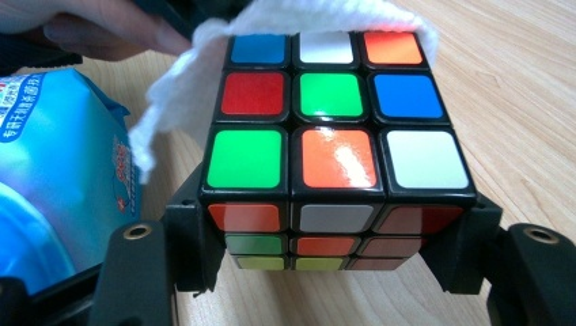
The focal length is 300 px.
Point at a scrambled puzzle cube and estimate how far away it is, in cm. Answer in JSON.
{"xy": [326, 136], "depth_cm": 7.0}
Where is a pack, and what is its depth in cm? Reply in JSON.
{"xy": [55, 156], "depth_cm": 9.8}
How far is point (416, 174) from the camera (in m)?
0.065
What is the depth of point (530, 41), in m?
0.259
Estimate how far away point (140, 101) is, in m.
0.208
